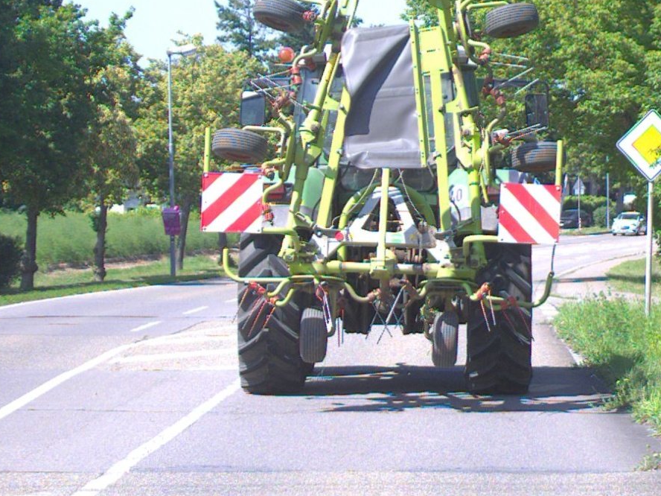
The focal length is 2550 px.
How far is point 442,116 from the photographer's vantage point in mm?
17351

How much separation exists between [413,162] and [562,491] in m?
4.59

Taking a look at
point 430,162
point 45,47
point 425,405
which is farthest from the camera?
point 45,47

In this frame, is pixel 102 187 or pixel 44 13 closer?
pixel 44 13

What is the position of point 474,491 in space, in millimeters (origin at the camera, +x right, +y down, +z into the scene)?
(745, 1250, 13174)

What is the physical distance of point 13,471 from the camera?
1435 centimetres

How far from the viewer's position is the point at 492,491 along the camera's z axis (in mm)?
13180

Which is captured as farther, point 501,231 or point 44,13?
point 44,13

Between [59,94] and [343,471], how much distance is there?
49.9m

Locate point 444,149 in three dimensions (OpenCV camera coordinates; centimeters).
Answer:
(77, -66, 1725)

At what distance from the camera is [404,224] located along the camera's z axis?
19.9m

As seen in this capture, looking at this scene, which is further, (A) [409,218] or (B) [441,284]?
(B) [441,284]

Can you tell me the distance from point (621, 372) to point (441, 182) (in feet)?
11.1

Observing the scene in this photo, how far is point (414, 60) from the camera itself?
17446 millimetres

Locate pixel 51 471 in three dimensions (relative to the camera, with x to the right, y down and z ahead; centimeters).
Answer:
(-155, 123, 1426)

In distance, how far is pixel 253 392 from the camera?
802 inches

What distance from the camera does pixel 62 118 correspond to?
63.7 m

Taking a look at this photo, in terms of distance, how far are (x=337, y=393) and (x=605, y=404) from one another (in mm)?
2326

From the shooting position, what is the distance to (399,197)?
1818cm

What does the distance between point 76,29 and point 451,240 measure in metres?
44.8

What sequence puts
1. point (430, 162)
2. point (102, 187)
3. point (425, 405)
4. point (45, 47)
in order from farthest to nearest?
point (102, 187)
point (45, 47)
point (425, 405)
point (430, 162)

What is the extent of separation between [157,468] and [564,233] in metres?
4.04

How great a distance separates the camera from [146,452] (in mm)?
15346
